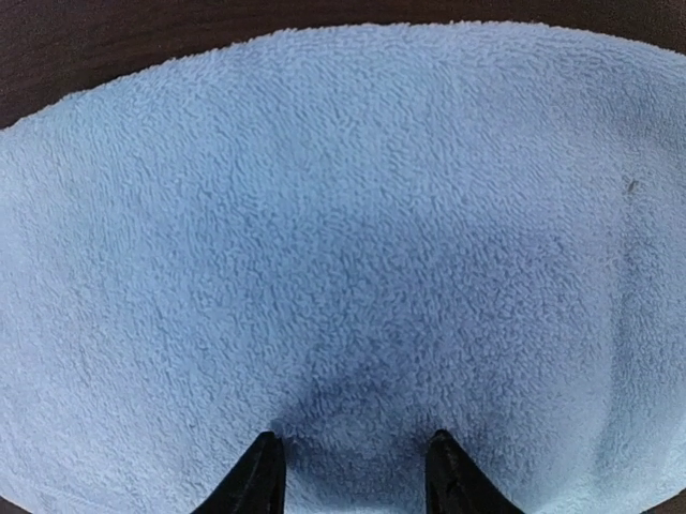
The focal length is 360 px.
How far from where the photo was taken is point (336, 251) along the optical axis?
8.6cm

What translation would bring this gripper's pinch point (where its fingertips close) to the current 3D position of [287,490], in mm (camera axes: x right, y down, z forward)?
(-20, 18, 2)

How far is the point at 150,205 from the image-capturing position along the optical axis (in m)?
0.087

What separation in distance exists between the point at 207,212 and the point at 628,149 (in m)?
0.116

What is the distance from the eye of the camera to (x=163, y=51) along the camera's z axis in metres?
0.090

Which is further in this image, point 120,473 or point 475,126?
point 120,473

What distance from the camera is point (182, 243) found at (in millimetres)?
88

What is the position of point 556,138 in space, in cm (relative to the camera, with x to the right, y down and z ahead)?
(5.3, -3.0, 8.0)

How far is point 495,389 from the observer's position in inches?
3.41

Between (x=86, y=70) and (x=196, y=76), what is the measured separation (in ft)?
0.182

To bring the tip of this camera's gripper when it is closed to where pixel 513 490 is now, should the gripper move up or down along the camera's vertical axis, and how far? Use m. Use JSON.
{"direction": "down", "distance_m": 0.019}

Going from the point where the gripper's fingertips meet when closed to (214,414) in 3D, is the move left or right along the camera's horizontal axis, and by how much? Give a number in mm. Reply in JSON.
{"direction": "left", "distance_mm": 41}

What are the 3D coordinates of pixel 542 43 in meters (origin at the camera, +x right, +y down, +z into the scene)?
(0.053, -0.057, 0.077)

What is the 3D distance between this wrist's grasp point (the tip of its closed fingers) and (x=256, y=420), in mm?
29

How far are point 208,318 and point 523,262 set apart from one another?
0.083 meters

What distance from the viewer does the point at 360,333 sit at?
87 millimetres

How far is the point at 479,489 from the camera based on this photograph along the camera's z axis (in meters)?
0.060

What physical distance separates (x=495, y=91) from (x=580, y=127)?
0.026 metres

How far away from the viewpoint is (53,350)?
9.9cm

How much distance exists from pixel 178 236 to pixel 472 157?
0.252 ft

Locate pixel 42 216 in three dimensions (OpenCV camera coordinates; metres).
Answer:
(-0.102, -0.013, 0.091)

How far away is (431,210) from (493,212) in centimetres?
1.6

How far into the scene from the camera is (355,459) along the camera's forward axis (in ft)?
0.297

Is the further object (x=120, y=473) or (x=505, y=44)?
(x=120, y=473)
